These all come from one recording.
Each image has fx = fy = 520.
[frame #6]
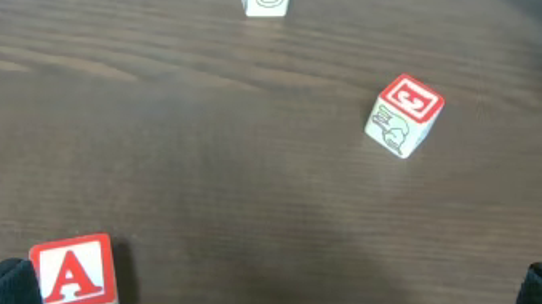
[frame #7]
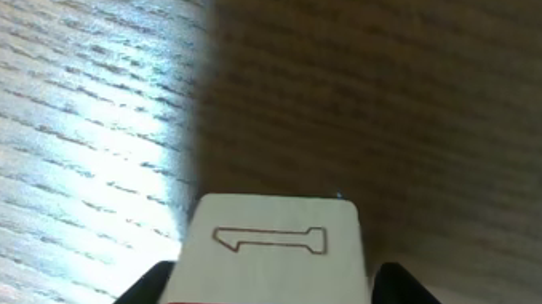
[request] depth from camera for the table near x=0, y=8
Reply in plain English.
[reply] 8.7 centimetres.
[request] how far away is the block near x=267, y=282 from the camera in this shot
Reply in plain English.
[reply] The block near x=267, y=282 sits about 7.8 centimetres away.
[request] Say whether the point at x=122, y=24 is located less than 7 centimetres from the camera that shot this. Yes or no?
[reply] No.
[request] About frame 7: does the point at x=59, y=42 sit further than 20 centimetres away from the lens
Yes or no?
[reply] No.
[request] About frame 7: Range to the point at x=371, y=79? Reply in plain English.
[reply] Its depth is about 8.7 centimetres.
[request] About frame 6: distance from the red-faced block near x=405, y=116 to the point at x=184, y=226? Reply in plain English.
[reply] I get 13.0 centimetres.
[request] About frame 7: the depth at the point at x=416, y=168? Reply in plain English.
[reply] It's roughly 9.4 centimetres from the lens.
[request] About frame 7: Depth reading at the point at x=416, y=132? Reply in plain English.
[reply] Depth: 9.1 centimetres.
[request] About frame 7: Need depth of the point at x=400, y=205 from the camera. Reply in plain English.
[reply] Around 9.7 centimetres.
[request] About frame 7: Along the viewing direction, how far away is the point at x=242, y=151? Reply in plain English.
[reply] Estimated at 9.5 centimetres.
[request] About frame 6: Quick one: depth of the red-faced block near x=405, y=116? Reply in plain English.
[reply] Roughly 28.2 centimetres.
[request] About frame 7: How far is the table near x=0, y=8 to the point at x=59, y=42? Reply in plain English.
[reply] It's about 1.1 centimetres.
